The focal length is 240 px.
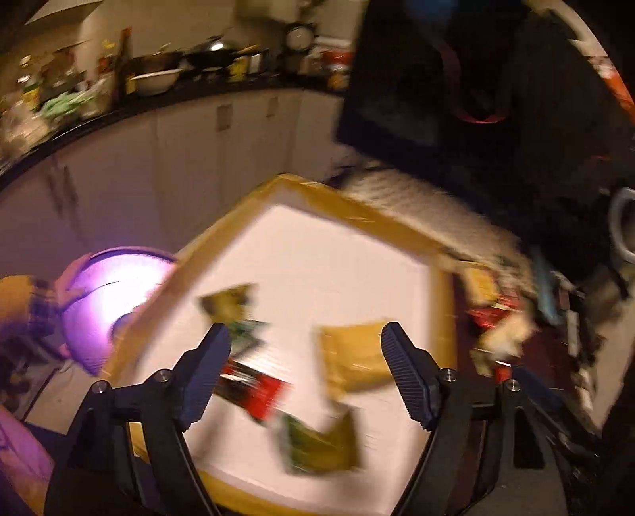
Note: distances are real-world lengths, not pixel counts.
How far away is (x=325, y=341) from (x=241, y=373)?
0.234 ft

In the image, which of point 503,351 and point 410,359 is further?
point 503,351

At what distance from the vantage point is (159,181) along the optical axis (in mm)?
804

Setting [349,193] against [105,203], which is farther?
[105,203]

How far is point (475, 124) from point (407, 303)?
32.0cm

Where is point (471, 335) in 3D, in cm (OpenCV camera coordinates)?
(20.1, 9.1, 24.1)

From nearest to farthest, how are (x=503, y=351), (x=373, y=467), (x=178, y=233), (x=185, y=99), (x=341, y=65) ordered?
1. (x=373, y=467)
2. (x=503, y=351)
3. (x=185, y=99)
4. (x=178, y=233)
5. (x=341, y=65)

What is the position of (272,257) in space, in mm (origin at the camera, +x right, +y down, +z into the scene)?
(-36, -4, 253)

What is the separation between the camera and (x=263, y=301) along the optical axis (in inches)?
8.42

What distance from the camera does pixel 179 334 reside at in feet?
0.557

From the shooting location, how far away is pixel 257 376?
0.512 feet

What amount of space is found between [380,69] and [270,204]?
0.953 feet

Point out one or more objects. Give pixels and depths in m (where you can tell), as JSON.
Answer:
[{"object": "dark monitor", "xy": [476, 91], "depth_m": 0.243}, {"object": "red packet", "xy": [258, 391], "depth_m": 0.146}, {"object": "glowing purple fan", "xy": [107, 302]}, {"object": "gold snack packet", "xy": [353, 357], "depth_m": 0.169}]

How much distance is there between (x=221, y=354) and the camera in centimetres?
9.7

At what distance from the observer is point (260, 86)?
103.3 cm

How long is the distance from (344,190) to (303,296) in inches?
8.23

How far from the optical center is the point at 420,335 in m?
0.225

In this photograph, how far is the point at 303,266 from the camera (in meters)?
0.254
